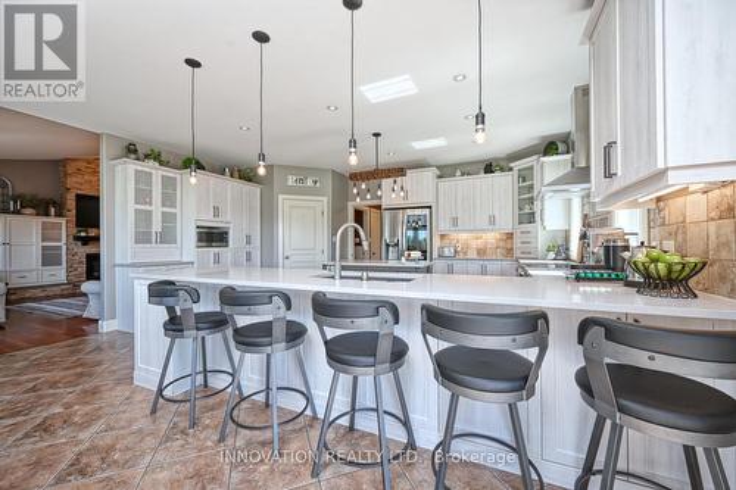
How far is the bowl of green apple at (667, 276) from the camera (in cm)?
139.3
